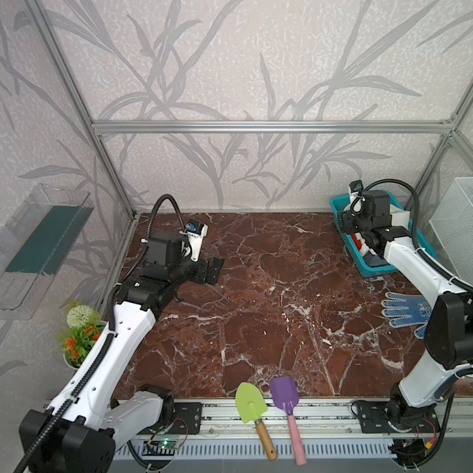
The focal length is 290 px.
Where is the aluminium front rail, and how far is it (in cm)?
(248, 419), 75.0 cm
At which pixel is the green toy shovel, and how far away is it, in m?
(251, 407), 0.763 m
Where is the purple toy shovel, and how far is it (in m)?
(284, 390), 0.790 m
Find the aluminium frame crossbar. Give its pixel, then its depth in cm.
(418, 127), 97.0 cm
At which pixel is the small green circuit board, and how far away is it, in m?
(161, 447), 0.721 m
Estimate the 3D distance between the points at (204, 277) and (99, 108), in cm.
68.6
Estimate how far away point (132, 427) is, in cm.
54.5
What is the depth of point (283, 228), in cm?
118.5
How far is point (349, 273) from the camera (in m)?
1.043
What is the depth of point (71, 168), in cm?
90.3
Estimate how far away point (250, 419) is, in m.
0.748
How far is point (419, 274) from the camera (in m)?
0.556
